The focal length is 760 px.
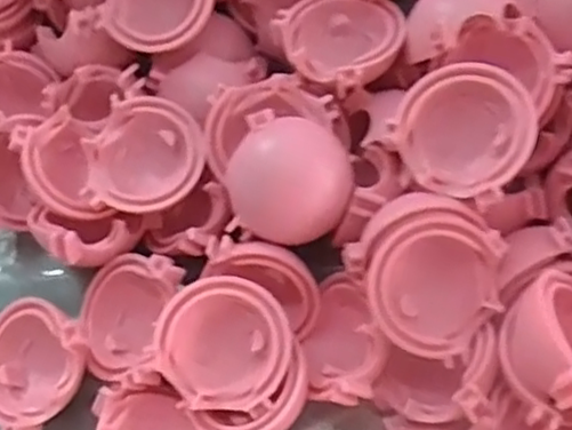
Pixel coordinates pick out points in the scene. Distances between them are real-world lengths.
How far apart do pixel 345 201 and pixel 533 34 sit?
0.058 metres

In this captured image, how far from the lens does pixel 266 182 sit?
0.174 meters

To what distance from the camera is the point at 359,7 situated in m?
0.192

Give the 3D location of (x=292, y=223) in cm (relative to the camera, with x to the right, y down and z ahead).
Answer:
(0.2, 0.2, 17.3)

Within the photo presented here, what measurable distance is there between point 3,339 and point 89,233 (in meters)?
0.034

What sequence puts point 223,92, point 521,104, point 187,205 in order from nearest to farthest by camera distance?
point 521,104, point 223,92, point 187,205

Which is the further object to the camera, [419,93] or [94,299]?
[94,299]

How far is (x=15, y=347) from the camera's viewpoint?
190 mm

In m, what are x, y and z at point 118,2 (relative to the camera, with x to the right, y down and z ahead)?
(-0.044, -0.055, 0.198)

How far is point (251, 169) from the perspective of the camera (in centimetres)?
17.5

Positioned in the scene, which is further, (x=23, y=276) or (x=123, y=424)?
(x=23, y=276)

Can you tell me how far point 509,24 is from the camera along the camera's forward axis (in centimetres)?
17.3

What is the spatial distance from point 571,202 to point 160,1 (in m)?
0.115

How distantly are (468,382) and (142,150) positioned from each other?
9.9cm

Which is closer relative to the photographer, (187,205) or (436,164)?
(436,164)

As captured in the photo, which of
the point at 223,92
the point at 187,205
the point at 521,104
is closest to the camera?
the point at 521,104

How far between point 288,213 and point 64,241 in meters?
0.053

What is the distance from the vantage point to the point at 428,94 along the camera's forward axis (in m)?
0.170

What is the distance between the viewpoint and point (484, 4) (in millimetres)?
176

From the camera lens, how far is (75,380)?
179 mm

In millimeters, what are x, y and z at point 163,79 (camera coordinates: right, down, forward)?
(-32, -35, 197)

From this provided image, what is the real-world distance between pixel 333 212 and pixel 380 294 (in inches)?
0.91

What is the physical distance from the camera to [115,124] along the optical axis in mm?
193
